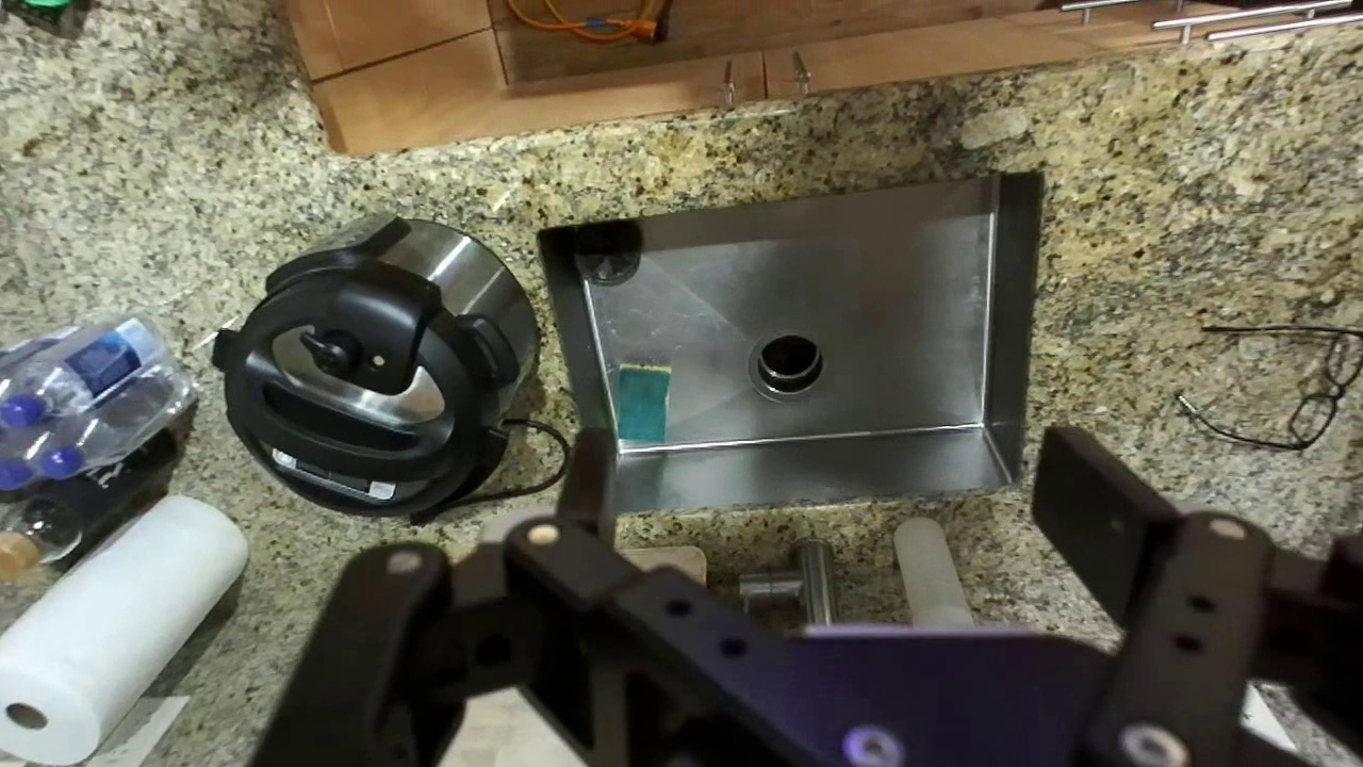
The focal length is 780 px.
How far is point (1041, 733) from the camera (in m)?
0.081
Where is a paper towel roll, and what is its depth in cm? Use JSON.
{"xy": [117, 629], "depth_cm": 86.3}
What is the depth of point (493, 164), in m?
0.789
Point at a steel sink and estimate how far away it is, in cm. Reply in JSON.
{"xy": [884, 266], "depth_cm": 98.5}
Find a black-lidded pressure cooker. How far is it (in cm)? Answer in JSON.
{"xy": [362, 373], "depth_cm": 62.8}
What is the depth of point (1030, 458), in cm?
93.5
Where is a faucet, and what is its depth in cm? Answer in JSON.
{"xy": [818, 581], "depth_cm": 92.2}
